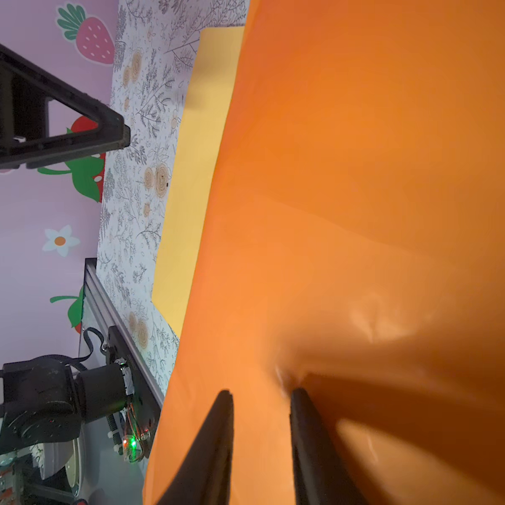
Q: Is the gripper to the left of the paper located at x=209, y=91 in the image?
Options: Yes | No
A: No
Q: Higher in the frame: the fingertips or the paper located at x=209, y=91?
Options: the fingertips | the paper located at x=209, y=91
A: the paper located at x=209, y=91
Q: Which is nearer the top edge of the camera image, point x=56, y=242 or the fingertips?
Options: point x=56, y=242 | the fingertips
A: point x=56, y=242
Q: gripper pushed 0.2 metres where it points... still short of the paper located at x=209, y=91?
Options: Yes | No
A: Yes
